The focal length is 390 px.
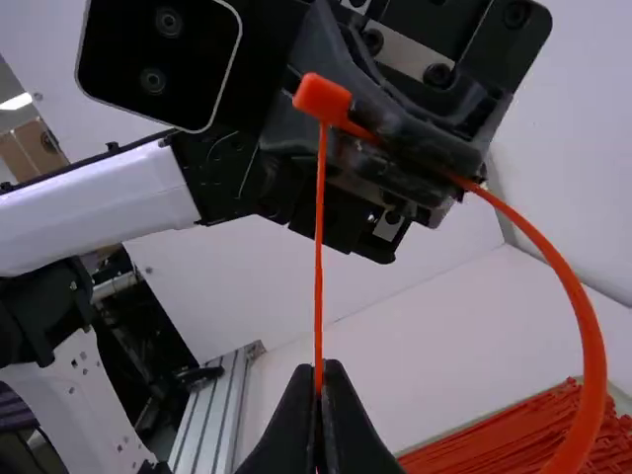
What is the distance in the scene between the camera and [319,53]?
0.10m

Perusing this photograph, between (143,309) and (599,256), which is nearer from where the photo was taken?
(599,256)

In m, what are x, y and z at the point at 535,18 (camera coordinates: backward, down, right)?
(-0.112, -0.065, 0.064)

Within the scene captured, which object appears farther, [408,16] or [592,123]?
[592,123]

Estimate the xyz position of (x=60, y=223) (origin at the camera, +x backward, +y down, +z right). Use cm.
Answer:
(-26.2, -1.2, -17.5)

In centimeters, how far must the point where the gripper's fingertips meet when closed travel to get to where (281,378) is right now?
74.9

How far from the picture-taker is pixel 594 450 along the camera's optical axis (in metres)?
0.42

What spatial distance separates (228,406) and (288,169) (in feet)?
2.32

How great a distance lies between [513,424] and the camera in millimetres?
486

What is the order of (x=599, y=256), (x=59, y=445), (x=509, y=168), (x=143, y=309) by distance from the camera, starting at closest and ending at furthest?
(x=59, y=445) → (x=599, y=256) → (x=509, y=168) → (x=143, y=309)

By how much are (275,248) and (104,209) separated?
0.60 metres

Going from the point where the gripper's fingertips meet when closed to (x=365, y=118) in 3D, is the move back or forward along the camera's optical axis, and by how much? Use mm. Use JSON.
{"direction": "back", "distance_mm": 31}

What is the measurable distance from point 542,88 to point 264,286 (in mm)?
645

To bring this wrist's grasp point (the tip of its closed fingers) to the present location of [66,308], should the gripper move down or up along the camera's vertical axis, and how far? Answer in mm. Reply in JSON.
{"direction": "down", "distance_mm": 23}

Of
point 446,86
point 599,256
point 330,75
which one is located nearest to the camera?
point 330,75

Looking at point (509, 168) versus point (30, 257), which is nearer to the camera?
point (30, 257)

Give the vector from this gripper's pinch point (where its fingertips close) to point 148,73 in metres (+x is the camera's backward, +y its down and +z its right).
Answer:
(-0.025, -0.087, -0.053)

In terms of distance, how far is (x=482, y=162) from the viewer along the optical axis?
2.41 inches

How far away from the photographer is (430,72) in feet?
0.37

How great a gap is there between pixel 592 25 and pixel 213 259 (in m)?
0.74

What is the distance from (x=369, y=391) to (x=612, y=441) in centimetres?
33.7

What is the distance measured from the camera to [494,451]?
465mm

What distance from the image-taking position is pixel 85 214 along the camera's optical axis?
10.08 inches

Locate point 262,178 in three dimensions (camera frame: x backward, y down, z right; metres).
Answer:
(-0.136, -0.022, -0.019)

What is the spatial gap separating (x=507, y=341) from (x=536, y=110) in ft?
1.26

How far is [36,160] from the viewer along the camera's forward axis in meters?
2.57

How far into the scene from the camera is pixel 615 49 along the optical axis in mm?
458
